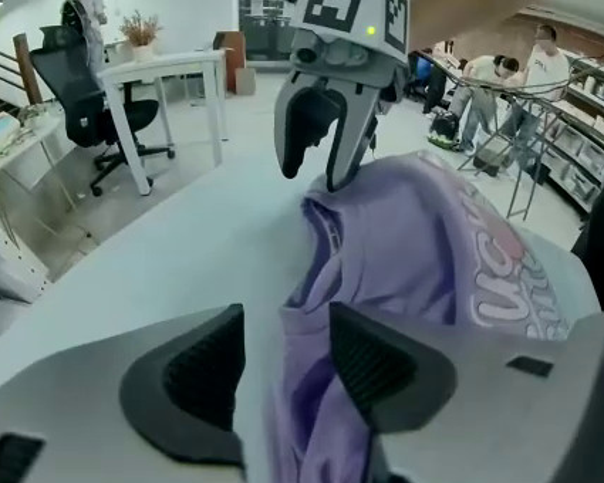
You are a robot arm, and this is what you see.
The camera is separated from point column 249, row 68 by 2616 mm.
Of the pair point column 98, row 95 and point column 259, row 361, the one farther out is point column 98, row 95.
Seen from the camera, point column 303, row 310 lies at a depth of 149 mm.
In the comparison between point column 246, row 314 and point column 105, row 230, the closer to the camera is point column 246, row 314.
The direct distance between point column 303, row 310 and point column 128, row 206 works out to 1390 mm.
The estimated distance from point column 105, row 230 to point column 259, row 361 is 1305 mm.
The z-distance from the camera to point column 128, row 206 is 1042 mm.
